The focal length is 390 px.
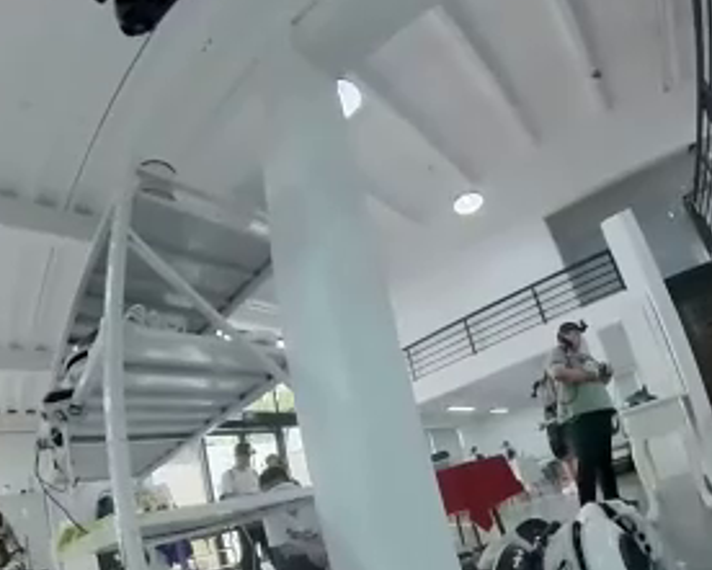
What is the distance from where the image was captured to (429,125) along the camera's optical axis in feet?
17.265

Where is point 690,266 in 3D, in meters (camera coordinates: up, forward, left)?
(0.561, 4.191, -4.435)

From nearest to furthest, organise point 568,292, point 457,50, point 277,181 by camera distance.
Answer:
point 277,181 → point 457,50 → point 568,292

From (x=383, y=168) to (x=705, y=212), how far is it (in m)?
4.371

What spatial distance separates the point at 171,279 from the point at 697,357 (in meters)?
2.407

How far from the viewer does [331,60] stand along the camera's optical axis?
153.5 cm

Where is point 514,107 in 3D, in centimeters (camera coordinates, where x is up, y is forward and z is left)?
(256.8, 515.8, -203.5)

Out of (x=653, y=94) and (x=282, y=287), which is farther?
(x=653, y=94)

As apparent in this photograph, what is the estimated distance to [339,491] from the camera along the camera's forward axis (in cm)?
77.4

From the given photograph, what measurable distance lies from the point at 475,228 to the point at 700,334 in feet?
16.771

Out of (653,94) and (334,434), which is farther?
(653,94)

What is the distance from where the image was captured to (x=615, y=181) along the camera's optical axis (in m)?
5.335

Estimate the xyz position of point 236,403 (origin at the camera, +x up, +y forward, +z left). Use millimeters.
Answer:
(-407, 1381, 447)

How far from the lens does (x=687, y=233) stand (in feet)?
14.326

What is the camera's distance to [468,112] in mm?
5201

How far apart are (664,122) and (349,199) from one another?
622.1cm

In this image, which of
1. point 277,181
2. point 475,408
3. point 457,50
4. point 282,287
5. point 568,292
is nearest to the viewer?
point 282,287

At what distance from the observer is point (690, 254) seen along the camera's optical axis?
4252 millimetres

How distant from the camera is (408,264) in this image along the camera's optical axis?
728.5 centimetres

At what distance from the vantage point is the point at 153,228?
113.3cm

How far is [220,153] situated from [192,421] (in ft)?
3.779

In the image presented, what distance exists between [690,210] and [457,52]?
11.903ft
